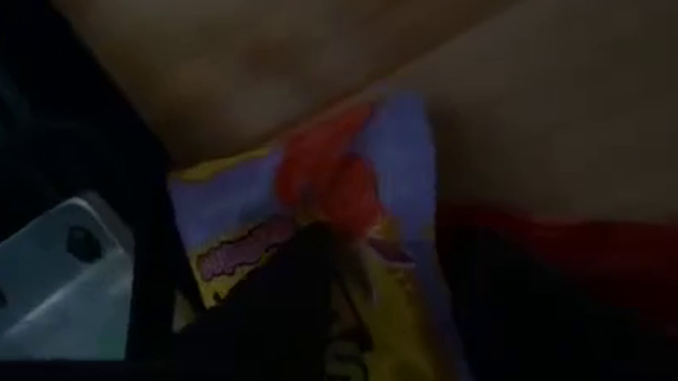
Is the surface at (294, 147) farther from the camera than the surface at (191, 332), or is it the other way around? surface at (294, 147)
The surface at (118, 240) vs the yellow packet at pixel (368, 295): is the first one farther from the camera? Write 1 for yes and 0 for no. 1
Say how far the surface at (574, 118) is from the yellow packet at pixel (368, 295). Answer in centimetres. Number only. 4.6
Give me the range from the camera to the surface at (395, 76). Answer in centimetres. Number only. 9.3
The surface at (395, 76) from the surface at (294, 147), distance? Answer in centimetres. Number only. 2.4
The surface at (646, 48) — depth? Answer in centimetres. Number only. 7.5
